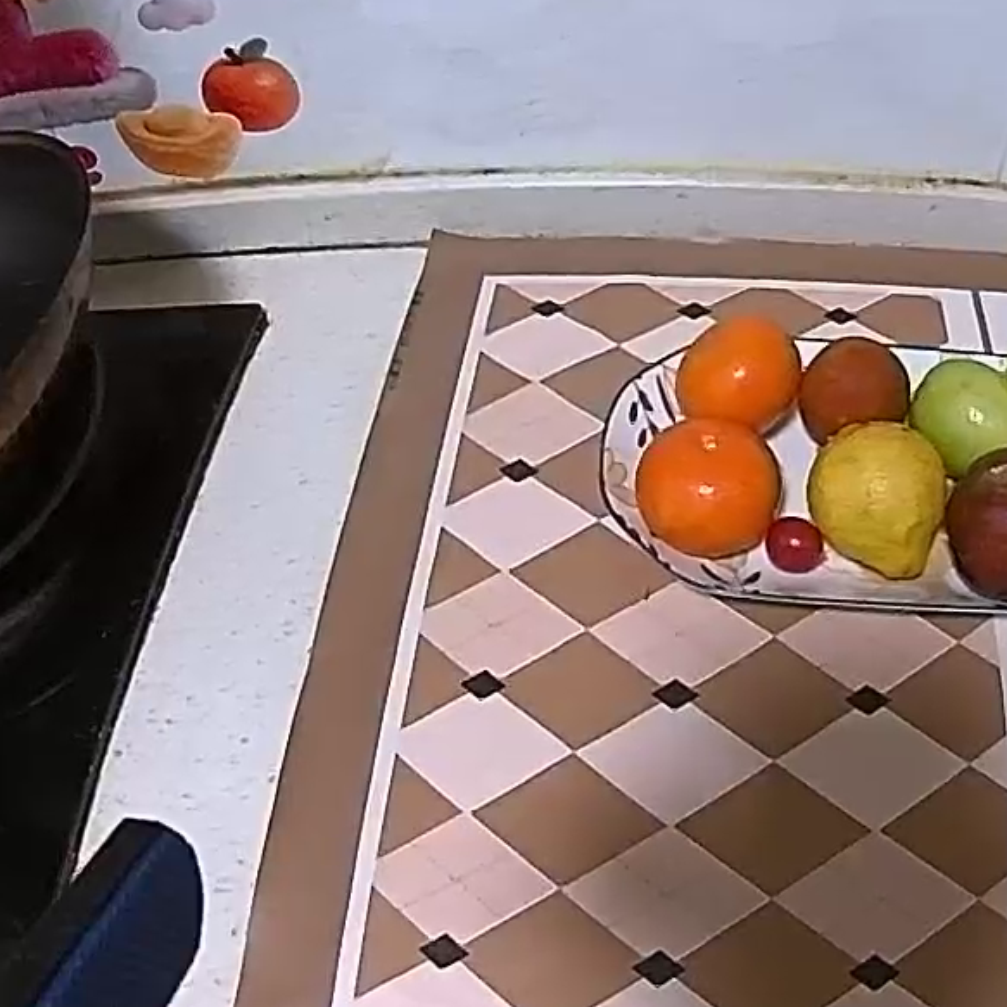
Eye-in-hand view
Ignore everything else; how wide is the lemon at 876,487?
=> 5.9 centimetres
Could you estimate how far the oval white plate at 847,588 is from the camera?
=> 45.8 centimetres
